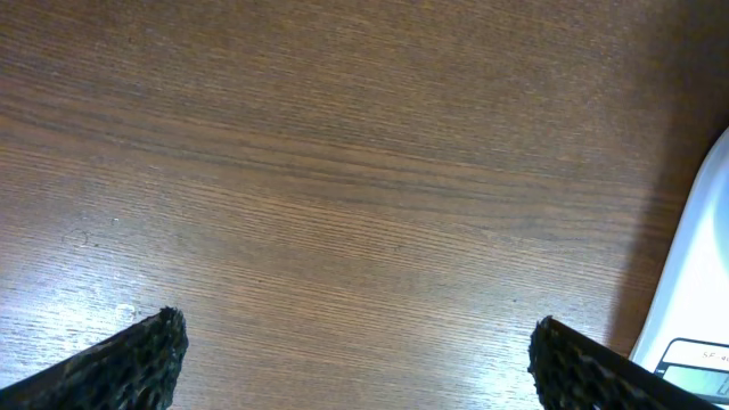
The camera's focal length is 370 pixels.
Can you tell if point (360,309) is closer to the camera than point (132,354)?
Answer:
no
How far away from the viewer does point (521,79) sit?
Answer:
about 20.2 cm
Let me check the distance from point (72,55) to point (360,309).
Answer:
about 20.7 cm
